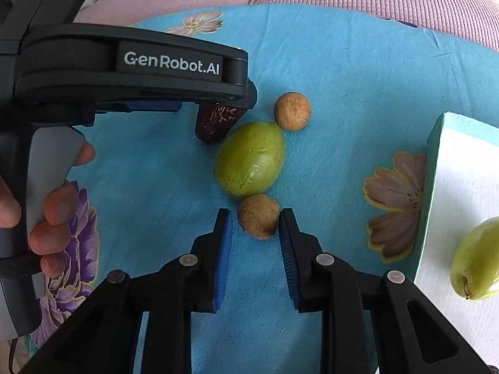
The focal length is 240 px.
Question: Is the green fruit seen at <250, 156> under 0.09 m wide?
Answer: yes

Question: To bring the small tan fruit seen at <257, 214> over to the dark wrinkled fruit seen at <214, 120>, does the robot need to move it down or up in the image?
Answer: up

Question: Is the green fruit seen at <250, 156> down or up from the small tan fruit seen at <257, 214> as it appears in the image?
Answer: up

